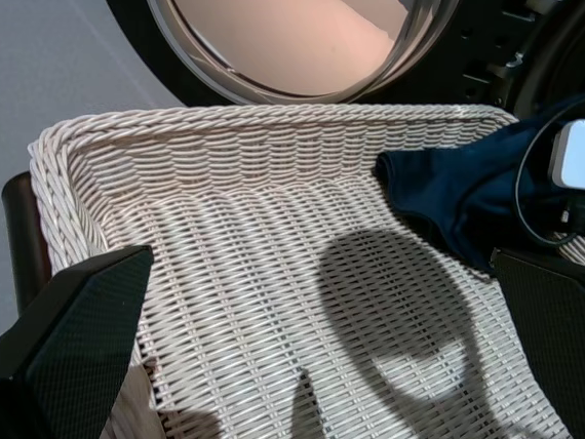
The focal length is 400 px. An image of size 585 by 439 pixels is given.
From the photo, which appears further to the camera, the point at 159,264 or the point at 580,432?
the point at 159,264

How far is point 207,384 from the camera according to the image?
220 mm

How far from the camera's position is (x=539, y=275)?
93mm

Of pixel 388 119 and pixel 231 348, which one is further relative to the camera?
pixel 388 119

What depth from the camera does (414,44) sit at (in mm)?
381

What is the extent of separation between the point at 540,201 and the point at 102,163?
12.67 inches

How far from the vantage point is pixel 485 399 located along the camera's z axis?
28.1cm

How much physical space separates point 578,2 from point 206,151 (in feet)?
1.157

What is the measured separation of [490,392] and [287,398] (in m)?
0.153

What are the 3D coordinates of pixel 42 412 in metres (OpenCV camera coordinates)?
(-0.038, 0.029, 0.059)

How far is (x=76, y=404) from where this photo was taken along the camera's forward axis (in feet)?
0.229

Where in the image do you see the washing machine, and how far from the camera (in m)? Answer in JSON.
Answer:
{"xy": [527, 33], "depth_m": 0.372}

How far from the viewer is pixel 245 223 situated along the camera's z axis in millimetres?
295

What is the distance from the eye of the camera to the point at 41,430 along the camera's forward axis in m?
0.059

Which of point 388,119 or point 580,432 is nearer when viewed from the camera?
point 580,432

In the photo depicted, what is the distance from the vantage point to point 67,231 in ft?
0.584

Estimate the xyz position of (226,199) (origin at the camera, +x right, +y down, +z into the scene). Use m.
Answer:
(-0.050, -0.015, 0.302)

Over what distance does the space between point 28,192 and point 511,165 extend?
1.193 feet
